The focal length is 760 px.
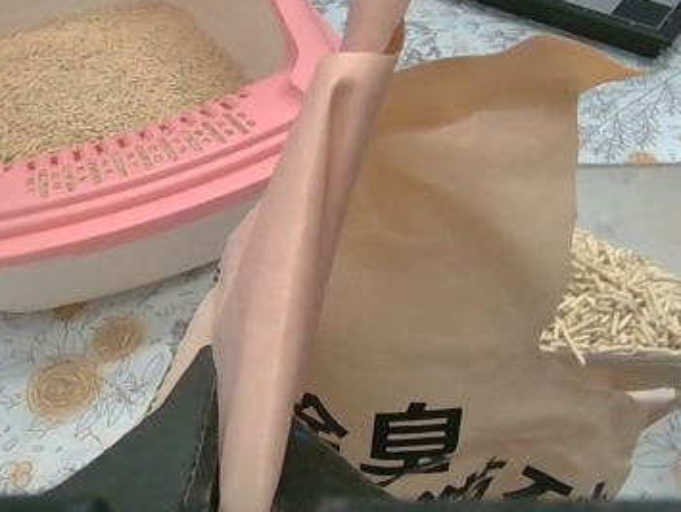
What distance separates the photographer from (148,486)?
79 mm

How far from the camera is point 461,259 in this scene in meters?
0.144

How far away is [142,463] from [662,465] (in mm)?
344

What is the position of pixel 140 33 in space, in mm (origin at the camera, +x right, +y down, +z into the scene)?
(-162, -181, 600)

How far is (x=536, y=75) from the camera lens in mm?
131

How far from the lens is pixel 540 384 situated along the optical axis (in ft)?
0.525

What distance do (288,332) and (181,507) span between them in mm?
25

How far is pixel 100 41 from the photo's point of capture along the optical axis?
59.1 centimetres

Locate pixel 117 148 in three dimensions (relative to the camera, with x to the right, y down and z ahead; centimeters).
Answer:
(-11.5, -5.6, 38.1)

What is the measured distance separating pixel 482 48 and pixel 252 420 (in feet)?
1.836

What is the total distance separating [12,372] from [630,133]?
0.427 m

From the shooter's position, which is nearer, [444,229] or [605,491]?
[444,229]

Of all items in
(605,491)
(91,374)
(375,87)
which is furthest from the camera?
(91,374)

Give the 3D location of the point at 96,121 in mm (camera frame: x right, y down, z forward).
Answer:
(-165, -91, 495)

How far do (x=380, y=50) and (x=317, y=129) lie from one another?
0.053ft

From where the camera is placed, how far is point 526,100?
0.133 meters

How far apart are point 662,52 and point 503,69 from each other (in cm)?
53.3

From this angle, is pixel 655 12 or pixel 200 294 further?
pixel 655 12

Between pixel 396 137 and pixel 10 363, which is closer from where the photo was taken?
pixel 396 137

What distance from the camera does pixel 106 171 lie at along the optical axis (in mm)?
364

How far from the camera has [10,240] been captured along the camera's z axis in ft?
1.120

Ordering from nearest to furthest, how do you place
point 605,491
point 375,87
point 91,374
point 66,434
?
1. point 375,87
2. point 605,491
3. point 66,434
4. point 91,374

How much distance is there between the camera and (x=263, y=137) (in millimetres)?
384
